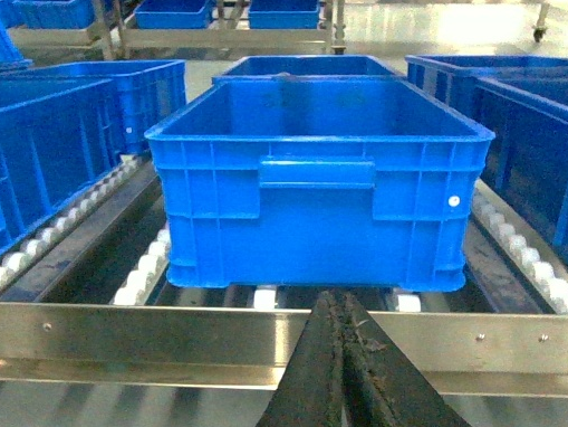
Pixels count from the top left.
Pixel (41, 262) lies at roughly 486 mm from the camera.
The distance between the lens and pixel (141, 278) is 506 mm.
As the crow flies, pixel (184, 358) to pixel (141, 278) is 120 mm.
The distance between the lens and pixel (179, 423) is 720 mm.
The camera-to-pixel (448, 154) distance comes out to 396 mm.
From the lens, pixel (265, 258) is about 454 mm away.
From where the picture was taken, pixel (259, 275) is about 464 mm away.
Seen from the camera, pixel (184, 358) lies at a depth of 429 mm.
